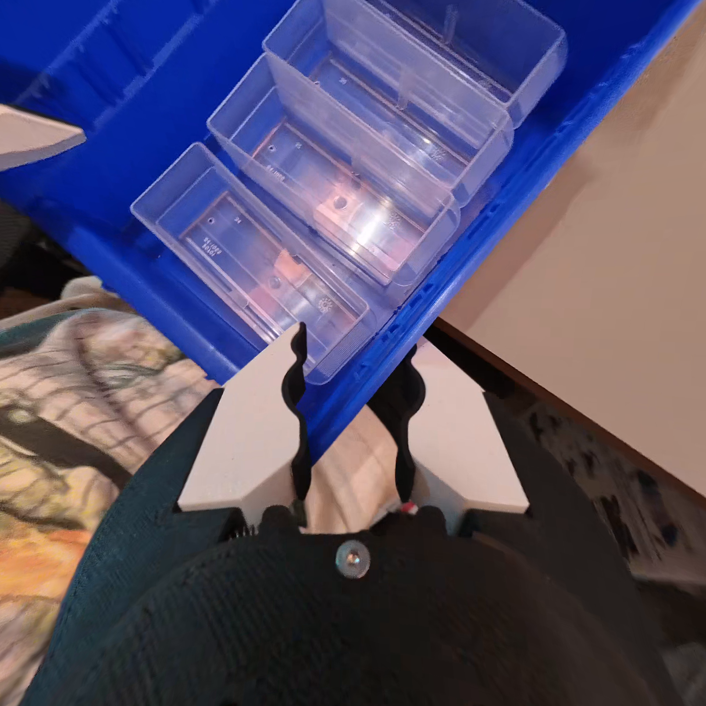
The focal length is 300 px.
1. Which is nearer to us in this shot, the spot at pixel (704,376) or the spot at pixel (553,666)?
Between the spot at pixel (704,376) and the spot at pixel (553,666), the one closer to the camera is the spot at pixel (553,666).
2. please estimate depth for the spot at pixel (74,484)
The range from the camera to the spot at pixel (74,484) is 5.5 inches.
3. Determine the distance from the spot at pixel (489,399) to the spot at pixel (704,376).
The estimated distance from the spot at pixel (704,376) to the spot at pixel (489,399) is 8.7 inches.
